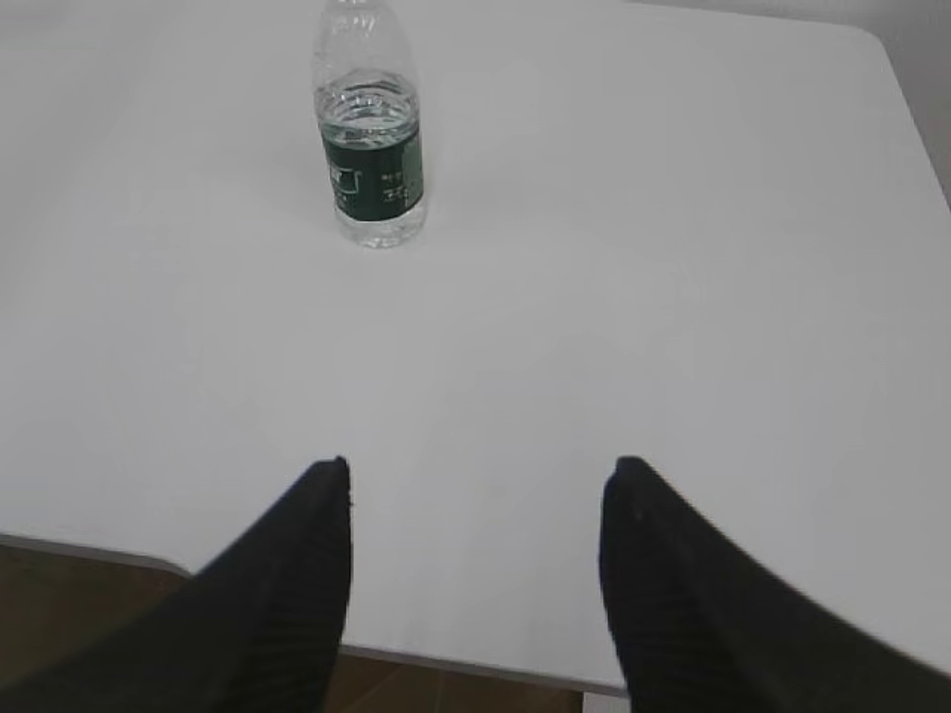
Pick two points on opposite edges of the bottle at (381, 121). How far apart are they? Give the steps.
Actual size ≈ 5.7 cm
Endpoints: (318, 127), (419, 119)
Size in pixels = √((419 - 318)² + (127 - 119)²) = 101 px
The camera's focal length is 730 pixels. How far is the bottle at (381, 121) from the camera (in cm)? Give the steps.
Depth = focal length × actual size / size in pixels = 730 × 5.7 / 101 = 41.2 cm
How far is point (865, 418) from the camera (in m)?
0.408
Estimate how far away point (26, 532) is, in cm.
34.4
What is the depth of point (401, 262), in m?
0.465
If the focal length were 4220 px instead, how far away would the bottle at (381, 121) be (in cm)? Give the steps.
Depth = focal length × actual size / size in pixels = 4220 × 5.7 / 101 = 238.2 cm
